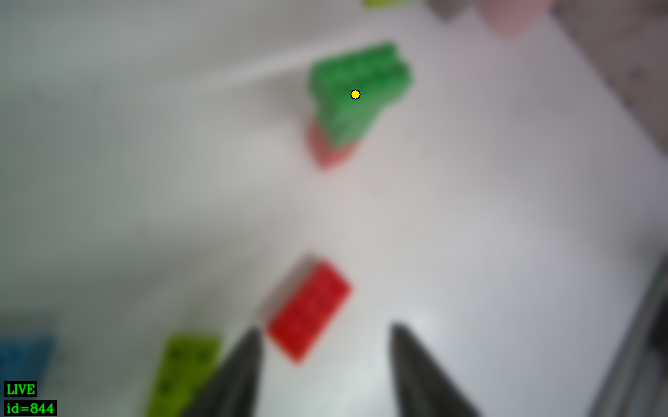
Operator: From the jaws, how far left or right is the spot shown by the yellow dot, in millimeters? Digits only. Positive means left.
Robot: -15
